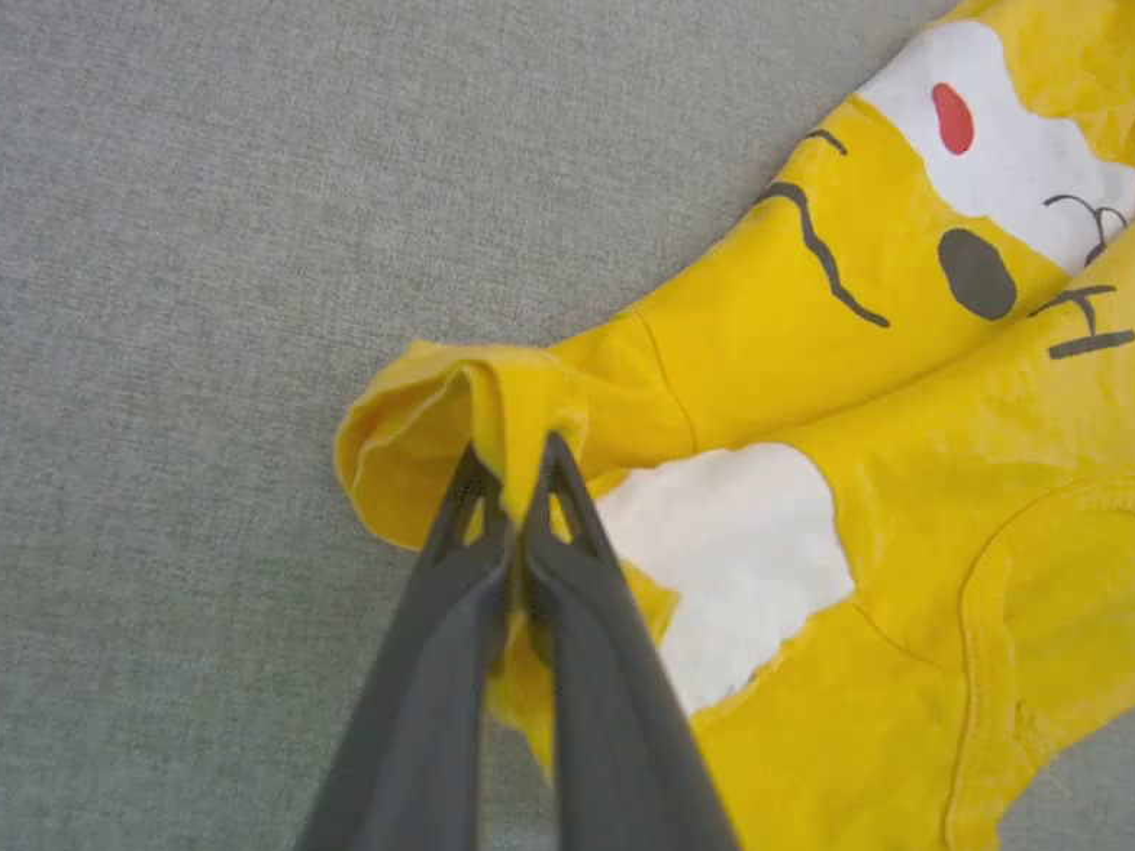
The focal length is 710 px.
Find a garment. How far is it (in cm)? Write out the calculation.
Position in the image: (944, 487)
Edge pixels: (760, 197), (1091, 731)
Size in the image = sqrt((1091 - 760)^2 + (731 - 197)^2) = 628 px
Actual size ≈ 17.1 cm
Distance from the camera = focal length * actual size / size in the image = 710 * 17.1 / 628 = 19.3 cm
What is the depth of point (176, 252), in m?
0.15
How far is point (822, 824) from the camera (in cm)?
15.8
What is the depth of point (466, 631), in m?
0.07
